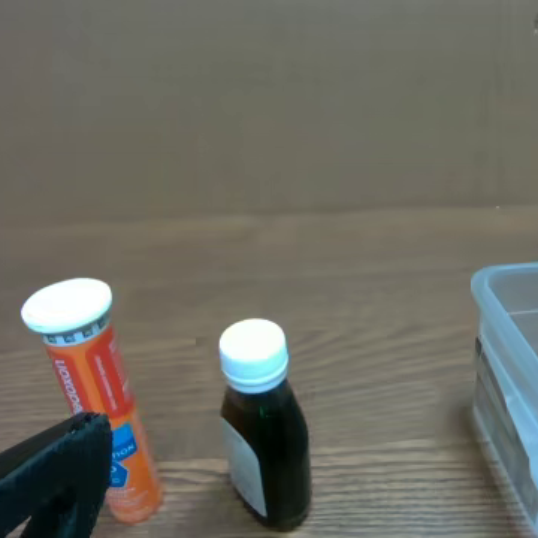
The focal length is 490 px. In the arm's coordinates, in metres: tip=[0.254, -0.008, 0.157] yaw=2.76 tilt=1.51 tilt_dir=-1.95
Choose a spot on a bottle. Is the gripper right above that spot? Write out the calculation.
Bottle: at (265, 423)
Going straight down, the gripper lands: below the image
Offset right in the image ≈ -0.034 m
Offset up in the image ≈ 0.091 m
Image right, in the arm's axes = (cos(yaw), sin(yaw)) = (cos(2.76), sin(2.76)) = (-0.928, 0.372)
Image up, in the arm's axes = (-sin(yaw), cos(yaw)) = (-0.372, -0.928)
Move = offset right * image right + offset up * image up = -0.034 * (-0.928, 0.372) + 0.091 * (-0.372, -0.928) = (-0.002, -0.097) m
New position = tip + move = (0.254, -0.008) + (-0.002, -0.097) = (0.252, -0.105) m
Length of the move = sqrt((-0.002)^2 + (-0.097)^2) = 0.097 m
Lined up (within 0.02 m)? 0.097 >= 0.02, so no
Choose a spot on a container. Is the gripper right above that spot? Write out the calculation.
Container: at (65, 313)
Going straight down, the gripper lands: below the image
Offset right in the image ≈ -0.111 m
Offset up in the image ≈ 0.094 m
Image right, in the arm's axes = (cos(yaw), sin(yaw)) = (cos(2.76), sin(2.76)) = (-0.928, 0.372)
Image up, in the arm's axes = (-sin(yaw), cos(yaw)) = (-0.372, -0.928)
Move = offset right * image right + offset up * image up = -0.111 * (-0.928, 0.372) + 0.094 * (-0.372, -0.928) = (0.068, -0.129) m
New position = tip + move = (0.254, -0.008) + (0.068, -0.129) = (0.322, -0.137) m
Length of the move = sqrt(0.068^2 + (-0.129)^2) = 0.146 m
Lined up (within 0.02 m)? 0.146 >= 0.02, so no
